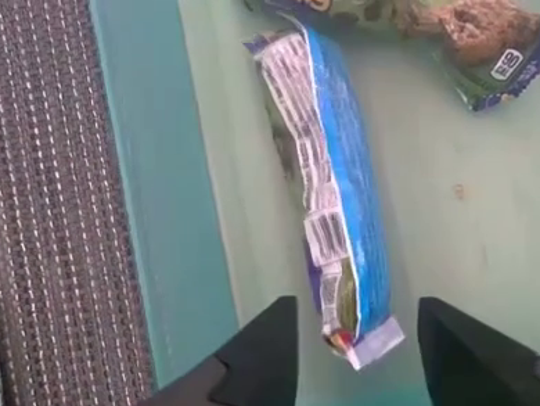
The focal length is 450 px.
Along the gripper's forward direction, how far do the fingertips have left to the blue bar seen at (337, 193)? Give it in centimeters.
Answer: 5.4
need to line up on the blue bar seen at (337, 193), how much each way
Give it in centimeters.
Answer: left 0.1 and up 1.8
